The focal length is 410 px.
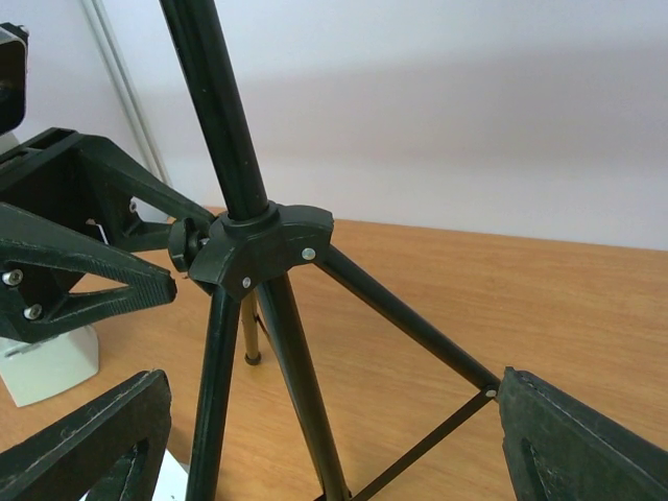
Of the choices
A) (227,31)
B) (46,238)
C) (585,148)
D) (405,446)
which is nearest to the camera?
(46,238)

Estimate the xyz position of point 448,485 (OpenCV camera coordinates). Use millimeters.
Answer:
(95, 193, 330)

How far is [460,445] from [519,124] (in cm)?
40.4

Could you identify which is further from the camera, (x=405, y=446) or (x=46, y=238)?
(x=405, y=446)

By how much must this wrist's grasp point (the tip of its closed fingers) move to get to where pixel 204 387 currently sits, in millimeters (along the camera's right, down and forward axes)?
(-56, 27, 83)

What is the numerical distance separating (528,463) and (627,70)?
21.00 inches

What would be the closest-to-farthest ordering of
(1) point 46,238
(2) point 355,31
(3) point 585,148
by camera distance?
1. (1) point 46,238
2. (3) point 585,148
3. (2) point 355,31

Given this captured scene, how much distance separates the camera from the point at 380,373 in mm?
440

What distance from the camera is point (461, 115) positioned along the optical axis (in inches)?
22.27

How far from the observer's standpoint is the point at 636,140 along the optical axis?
0.49 meters

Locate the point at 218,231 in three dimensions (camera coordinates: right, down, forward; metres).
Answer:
(-0.050, -0.007, 0.183)

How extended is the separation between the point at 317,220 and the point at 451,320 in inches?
14.06

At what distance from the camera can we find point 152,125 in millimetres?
884

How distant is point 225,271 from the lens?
0.544 ft

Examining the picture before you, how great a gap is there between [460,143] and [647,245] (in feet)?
0.92

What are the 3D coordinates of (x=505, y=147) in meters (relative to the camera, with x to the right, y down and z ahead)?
(0.240, -0.137, 0.561)

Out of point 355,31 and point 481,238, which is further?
point 481,238

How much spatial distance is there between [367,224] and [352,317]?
0.797 feet

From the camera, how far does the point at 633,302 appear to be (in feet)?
1.52

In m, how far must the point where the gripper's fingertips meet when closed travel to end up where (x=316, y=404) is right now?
0.15

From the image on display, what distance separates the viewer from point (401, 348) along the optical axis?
46.7 centimetres

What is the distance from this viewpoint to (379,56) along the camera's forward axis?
57.9 centimetres

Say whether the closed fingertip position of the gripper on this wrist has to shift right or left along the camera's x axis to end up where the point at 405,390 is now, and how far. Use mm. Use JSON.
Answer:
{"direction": "right", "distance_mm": 75}

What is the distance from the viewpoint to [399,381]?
42.7cm

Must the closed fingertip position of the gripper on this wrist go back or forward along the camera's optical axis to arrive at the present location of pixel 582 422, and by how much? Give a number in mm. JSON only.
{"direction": "back", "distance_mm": 30}

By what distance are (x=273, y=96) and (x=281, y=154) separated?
0.10 m

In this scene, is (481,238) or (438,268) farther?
(481,238)
